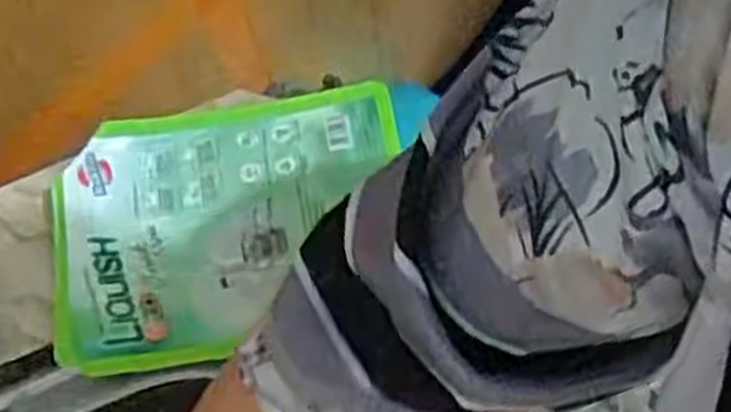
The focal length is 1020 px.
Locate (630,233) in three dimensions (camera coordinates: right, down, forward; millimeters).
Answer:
(71, 7, 273)

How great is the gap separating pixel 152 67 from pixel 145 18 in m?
0.07

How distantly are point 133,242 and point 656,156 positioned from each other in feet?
1.28

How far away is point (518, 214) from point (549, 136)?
28 mm

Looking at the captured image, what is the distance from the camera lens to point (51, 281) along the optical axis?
23.29 inches

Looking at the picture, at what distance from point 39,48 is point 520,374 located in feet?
2.18

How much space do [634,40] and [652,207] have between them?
0.148ft

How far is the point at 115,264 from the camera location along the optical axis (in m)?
0.58

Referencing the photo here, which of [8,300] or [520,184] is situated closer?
[520,184]

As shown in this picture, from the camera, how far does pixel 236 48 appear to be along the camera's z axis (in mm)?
1039

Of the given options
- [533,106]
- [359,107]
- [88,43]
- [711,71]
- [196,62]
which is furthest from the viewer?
[196,62]

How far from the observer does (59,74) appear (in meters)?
0.92

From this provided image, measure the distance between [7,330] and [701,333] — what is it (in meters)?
0.42

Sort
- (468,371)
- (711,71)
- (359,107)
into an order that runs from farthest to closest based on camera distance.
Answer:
1. (359,107)
2. (468,371)
3. (711,71)

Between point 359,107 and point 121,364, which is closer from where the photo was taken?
point 121,364

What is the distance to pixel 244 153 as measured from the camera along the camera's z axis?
0.61 metres

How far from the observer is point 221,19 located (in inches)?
38.42

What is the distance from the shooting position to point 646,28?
244 mm

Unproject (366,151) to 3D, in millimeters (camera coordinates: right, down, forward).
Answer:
(0, -32, 589)

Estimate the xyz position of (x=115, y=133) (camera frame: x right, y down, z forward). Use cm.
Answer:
(-14.9, -4.3, 60.2)

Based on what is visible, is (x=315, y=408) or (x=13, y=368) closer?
(x=315, y=408)

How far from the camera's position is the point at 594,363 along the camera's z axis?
1.080 ft

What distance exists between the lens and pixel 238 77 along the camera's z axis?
1.09 meters
